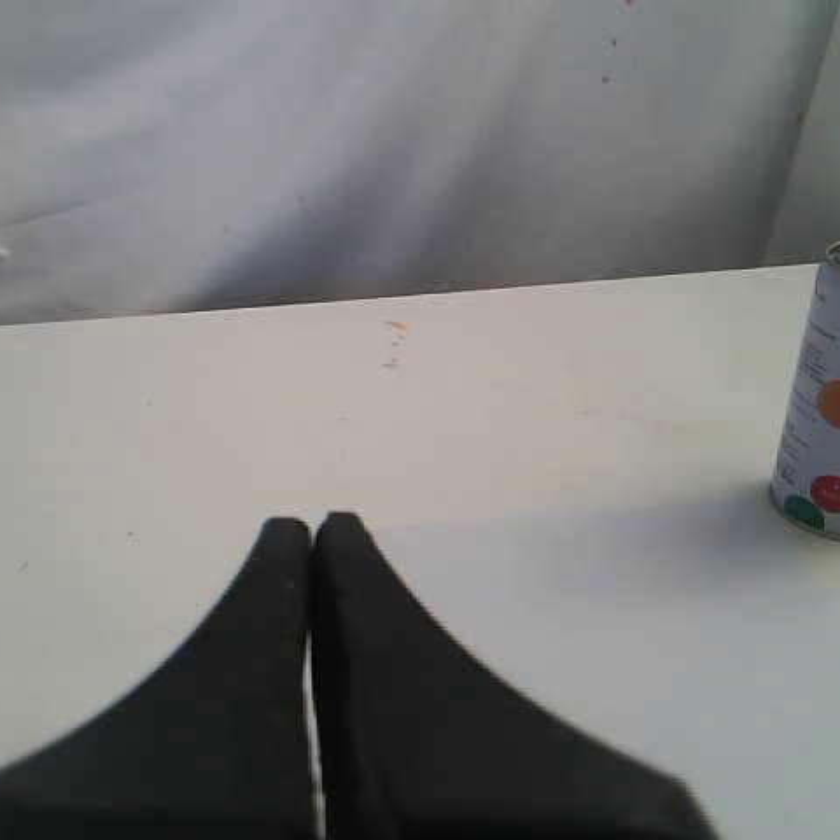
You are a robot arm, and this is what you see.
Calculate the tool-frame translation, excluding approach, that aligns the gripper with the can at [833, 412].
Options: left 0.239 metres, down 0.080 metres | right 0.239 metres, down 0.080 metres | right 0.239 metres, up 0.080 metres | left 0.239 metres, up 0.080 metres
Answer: right 0.239 metres, down 0.080 metres
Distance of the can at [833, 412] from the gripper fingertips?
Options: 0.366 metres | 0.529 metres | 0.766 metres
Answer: 0.366 metres
